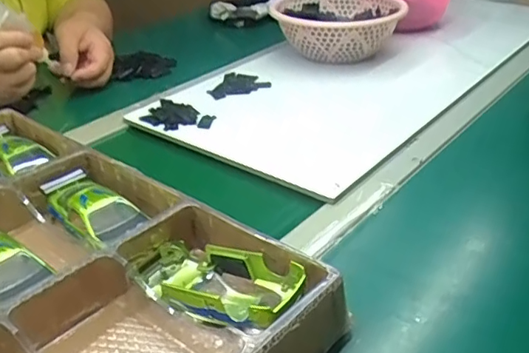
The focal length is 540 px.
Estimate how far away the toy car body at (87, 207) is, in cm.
47.3
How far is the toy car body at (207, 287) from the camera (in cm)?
38.4
